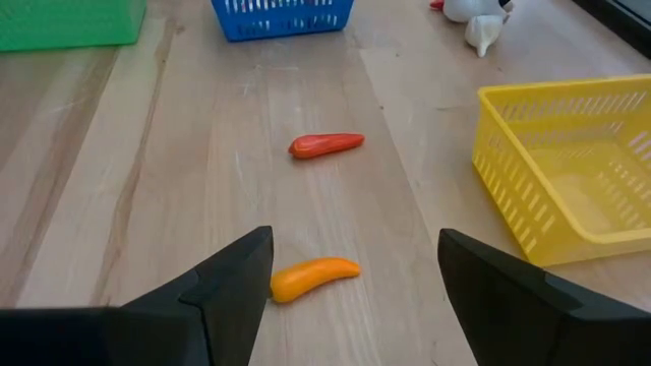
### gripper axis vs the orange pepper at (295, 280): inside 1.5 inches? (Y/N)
N.

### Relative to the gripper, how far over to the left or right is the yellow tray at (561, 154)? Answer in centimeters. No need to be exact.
Right: 17 centimeters.

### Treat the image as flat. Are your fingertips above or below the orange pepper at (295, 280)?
Above.

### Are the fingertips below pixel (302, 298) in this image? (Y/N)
N.

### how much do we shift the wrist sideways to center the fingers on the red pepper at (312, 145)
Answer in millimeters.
Left: 21 millimeters.

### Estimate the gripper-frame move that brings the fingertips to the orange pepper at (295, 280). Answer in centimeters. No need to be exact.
Left: 3 centimeters, down: 5 centimeters, forward: 5 centimeters.

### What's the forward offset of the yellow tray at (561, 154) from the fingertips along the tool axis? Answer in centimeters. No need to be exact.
Approx. 15 centimeters.

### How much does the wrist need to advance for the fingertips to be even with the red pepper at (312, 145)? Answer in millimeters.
Approx. 136 millimeters.

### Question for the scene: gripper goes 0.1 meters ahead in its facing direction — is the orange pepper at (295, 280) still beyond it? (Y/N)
N.

